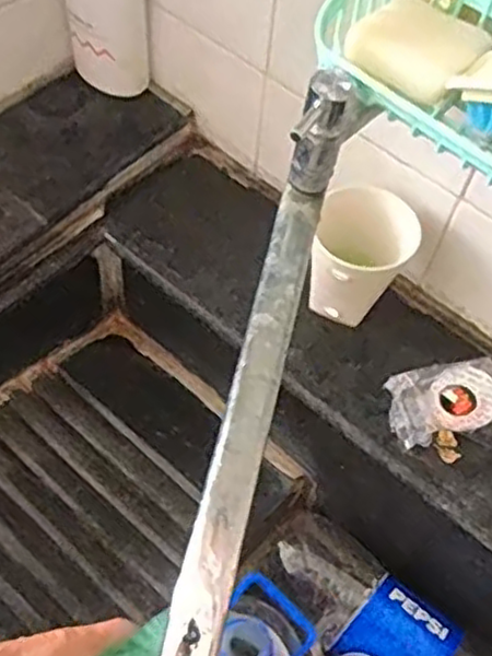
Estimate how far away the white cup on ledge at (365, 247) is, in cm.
60.1
